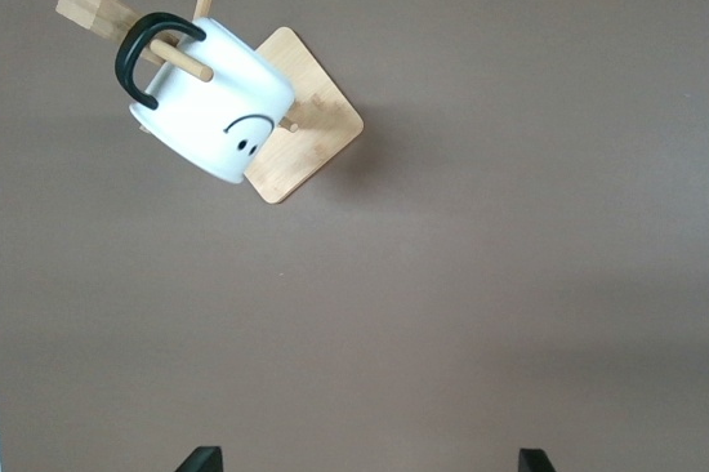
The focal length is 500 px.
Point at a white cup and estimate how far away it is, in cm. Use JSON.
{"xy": [215, 123], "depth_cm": 34.5}
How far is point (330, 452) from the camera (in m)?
0.678
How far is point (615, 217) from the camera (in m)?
0.596
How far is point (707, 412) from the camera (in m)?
0.610
